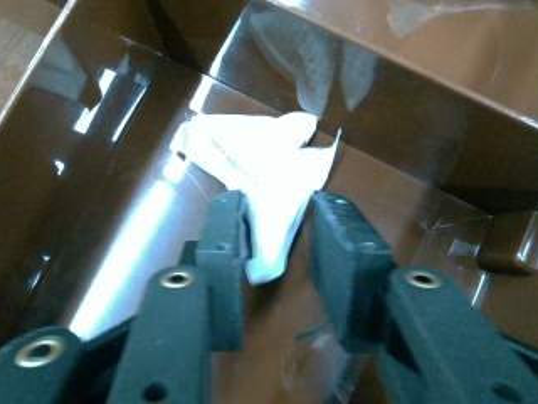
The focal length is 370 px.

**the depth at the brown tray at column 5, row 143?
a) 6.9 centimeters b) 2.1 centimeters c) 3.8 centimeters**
a

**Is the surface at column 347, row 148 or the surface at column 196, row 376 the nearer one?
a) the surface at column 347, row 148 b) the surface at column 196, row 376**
b

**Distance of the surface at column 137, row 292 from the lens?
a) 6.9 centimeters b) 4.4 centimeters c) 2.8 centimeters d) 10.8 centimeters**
d

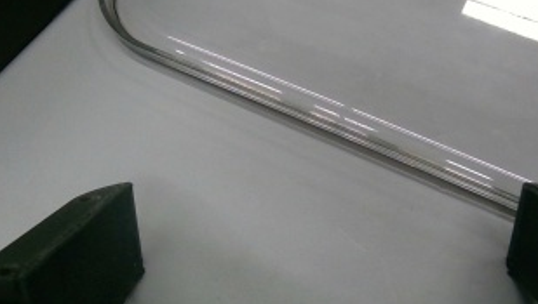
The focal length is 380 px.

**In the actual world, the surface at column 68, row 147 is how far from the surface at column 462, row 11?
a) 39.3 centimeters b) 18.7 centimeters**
b

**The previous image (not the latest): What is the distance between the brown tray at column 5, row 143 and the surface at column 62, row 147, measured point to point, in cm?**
1.8 centimeters.

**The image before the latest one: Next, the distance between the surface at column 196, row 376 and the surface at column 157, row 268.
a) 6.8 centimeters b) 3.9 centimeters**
a

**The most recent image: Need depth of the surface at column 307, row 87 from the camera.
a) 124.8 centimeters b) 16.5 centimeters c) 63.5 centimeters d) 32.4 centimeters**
b

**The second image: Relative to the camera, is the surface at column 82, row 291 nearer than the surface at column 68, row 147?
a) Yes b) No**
a

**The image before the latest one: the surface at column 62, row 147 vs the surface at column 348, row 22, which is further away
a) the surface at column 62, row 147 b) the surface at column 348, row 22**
b

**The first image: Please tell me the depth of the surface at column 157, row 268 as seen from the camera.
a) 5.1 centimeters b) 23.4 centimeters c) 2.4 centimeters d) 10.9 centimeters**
d

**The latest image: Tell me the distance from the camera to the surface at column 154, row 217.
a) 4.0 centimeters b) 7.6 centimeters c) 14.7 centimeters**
c

